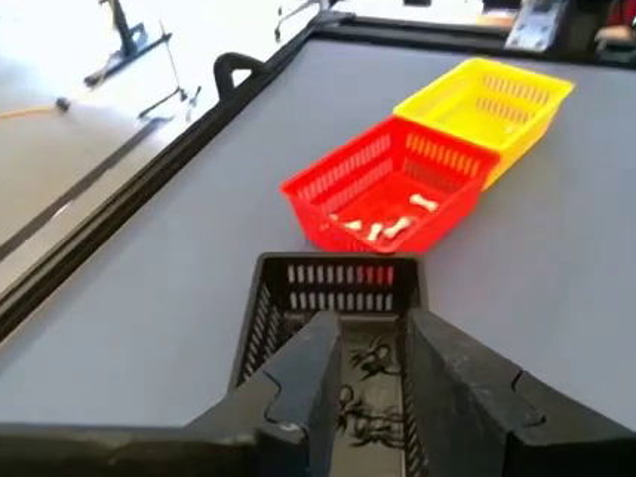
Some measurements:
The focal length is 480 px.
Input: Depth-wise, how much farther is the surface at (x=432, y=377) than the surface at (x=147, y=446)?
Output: 48 millimeters.
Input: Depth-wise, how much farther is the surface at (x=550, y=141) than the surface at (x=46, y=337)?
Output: 134 millimeters.
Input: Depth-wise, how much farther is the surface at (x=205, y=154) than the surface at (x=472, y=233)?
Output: 123 millimeters.
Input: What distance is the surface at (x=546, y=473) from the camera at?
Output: 48 millimeters.
